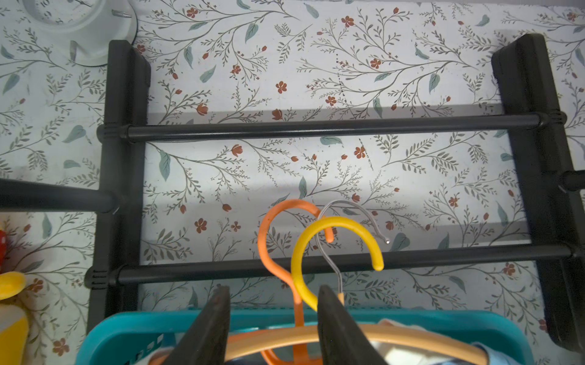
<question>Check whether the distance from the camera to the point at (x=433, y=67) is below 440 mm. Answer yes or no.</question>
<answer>yes</answer>
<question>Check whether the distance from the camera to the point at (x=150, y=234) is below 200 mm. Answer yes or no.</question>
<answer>no</answer>
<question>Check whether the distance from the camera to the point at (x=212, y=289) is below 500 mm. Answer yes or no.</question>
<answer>yes</answer>
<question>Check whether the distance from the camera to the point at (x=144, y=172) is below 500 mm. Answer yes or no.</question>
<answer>yes</answer>
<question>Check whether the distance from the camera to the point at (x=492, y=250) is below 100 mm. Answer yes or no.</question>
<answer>no</answer>
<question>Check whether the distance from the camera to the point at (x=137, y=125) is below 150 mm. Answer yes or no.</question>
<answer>no</answer>
